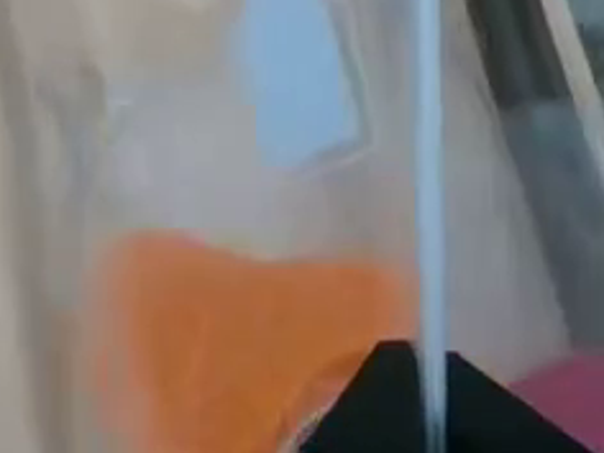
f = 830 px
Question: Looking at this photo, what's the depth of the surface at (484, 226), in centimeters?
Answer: 28.9 cm

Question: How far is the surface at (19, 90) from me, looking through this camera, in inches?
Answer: 10.8 in

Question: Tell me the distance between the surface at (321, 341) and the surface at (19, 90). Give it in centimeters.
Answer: 12.7 cm

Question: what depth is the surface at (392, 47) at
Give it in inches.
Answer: 11.7 in

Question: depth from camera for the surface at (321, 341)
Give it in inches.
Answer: 10.2 in

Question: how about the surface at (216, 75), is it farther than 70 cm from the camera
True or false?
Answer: False

